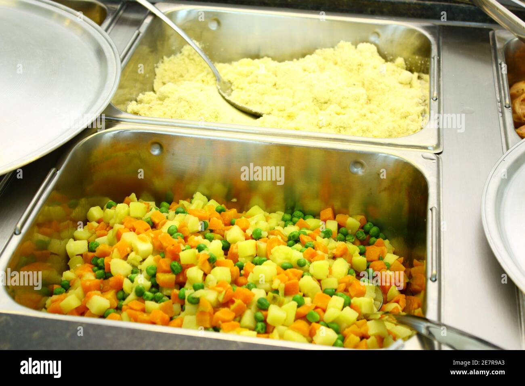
<question>Pick the farther one: the metal serving spoon at pixel [437, 330] or the crumbled yellow food at pixel [295, 92].</question>
<answer>The crumbled yellow food</answer>
<question>between the deep stainless steel tray at pixel [291, 45] and the mixed diced vegetable at pixel [229, 271] which is further from camera</question>
<answer>The deep stainless steel tray</answer>
<question>Work out whether the spot at [235, 53] or the spot at [47, 305] is the more distant one.</question>
<answer>The spot at [235, 53]</answer>
<question>Tell me the distance between the spot at [47, 305] and the metal serving spoon at pixel [437, 330].</question>
<answer>Approx. 11.6 in</answer>
<question>Can you tell how far the spot at [522, 225] is from the camera?</question>
<answer>Approx. 22.2 in</answer>
<question>Give me the range from the camera to the spot at [247, 34].</question>
<answer>Approx. 31.6 in</answer>
